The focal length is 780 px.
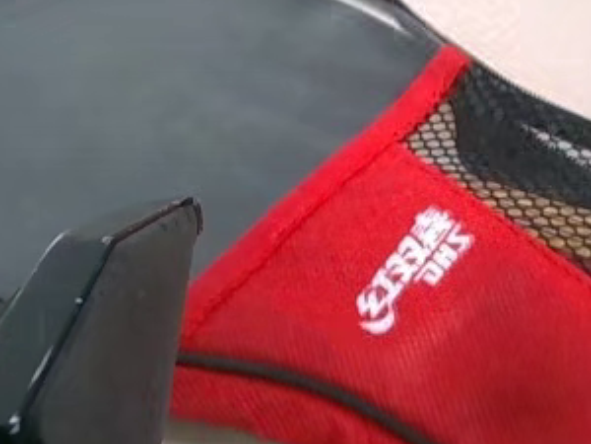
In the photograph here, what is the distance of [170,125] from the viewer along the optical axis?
0.768ft

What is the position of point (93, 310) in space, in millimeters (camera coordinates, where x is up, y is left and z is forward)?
(-8, 18, 72)

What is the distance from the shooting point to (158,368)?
90 millimetres

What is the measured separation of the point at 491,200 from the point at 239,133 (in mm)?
77

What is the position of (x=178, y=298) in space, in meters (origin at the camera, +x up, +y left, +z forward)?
(-0.009, 0.014, 0.099)

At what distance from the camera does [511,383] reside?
0.161 metres

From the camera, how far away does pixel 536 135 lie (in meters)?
0.221

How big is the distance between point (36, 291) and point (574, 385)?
12.1 cm

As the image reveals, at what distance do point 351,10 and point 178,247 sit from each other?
0.195 m

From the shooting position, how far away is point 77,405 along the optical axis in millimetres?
69

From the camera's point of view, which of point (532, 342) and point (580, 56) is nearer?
point (532, 342)

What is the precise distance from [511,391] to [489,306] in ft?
0.068

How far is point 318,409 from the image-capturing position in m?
0.160

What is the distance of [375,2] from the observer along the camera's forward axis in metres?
0.278

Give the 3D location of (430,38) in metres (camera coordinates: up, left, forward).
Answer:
(0.063, -0.046, 0.259)

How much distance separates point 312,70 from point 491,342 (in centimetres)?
11.8

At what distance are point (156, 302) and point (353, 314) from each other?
0.293 ft

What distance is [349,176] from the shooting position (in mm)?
204

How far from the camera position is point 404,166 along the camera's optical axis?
206 millimetres

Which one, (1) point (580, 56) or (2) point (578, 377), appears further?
(1) point (580, 56)
